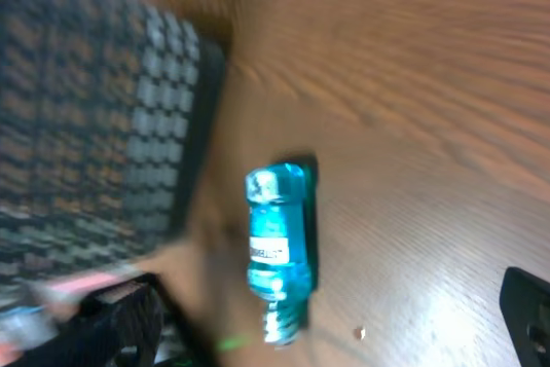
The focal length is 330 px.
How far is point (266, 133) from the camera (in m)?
0.384
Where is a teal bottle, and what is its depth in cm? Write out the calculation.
Position in the image: (279, 181)
Endpoints: (278, 163), (280, 344)
Size in the image = sqrt((280 - 278)^2 + (344 - 163)^2) = 181 px
True size ≈ 17.6 cm
Depth = focal length * true size / size in the image = 330 * 17.6 / 181 = 32.1 cm
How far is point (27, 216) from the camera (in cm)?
34.9
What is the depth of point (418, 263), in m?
0.257
